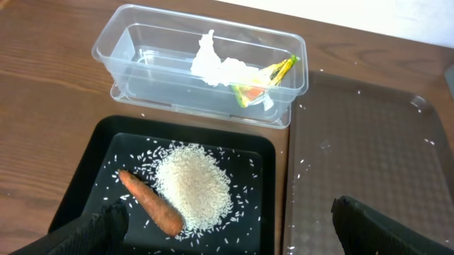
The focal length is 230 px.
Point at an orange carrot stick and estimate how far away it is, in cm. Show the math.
Position in the image: (148, 202)
Edge pixels: (123, 170), (180, 232)
Span in pixels = √((180 - 123)² + (232 - 170)²) = 84 px
Real span ≈ 12.2 cm
Depth = focal length · real span / span in pixels = 230 · 12.2 / 84 = 33.4 cm
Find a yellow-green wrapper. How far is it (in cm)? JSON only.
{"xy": [273, 73], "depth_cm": 41.8}
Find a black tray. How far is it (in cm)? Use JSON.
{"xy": [93, 170], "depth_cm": 33.5}
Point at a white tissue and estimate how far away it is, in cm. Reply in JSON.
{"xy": [212, 64], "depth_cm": 43.0}
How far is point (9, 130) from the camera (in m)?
0.365
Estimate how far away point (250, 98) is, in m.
0.362
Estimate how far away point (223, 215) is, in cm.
33.2
